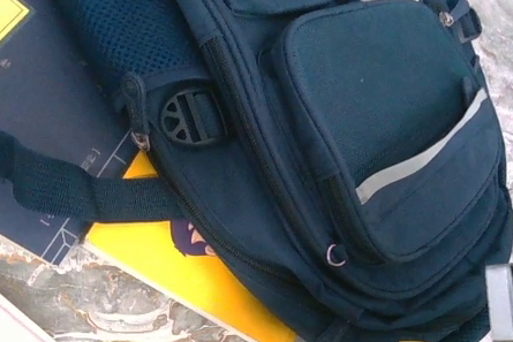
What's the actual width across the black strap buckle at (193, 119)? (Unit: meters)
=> approximately 0.032 meters
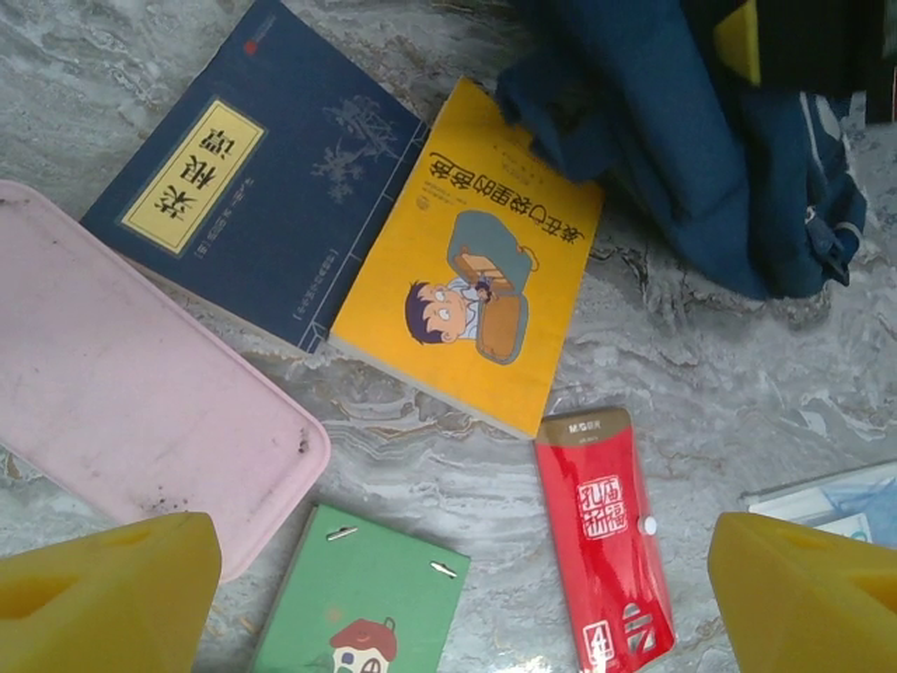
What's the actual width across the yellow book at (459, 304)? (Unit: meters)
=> approximately 0.141 meters
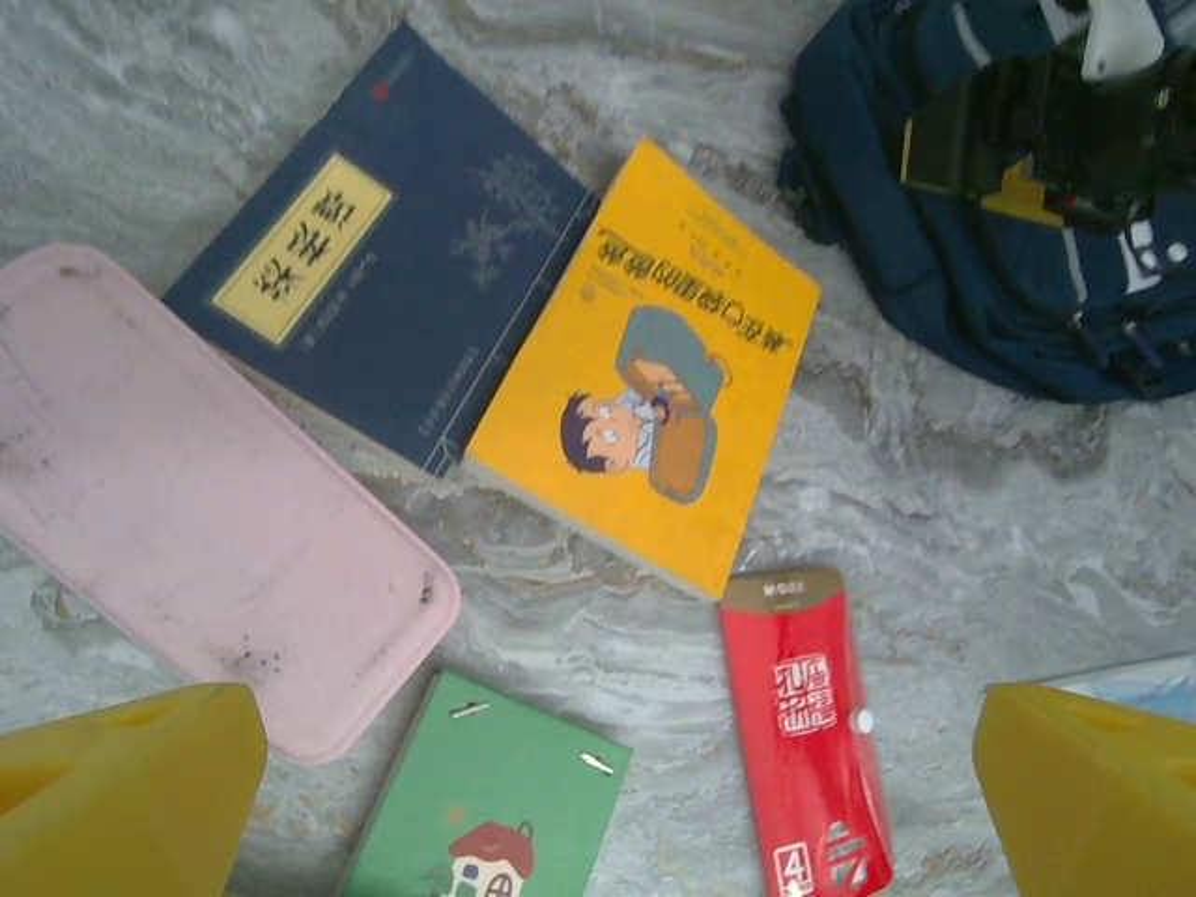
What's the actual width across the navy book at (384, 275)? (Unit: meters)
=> approximately 0.131 meters
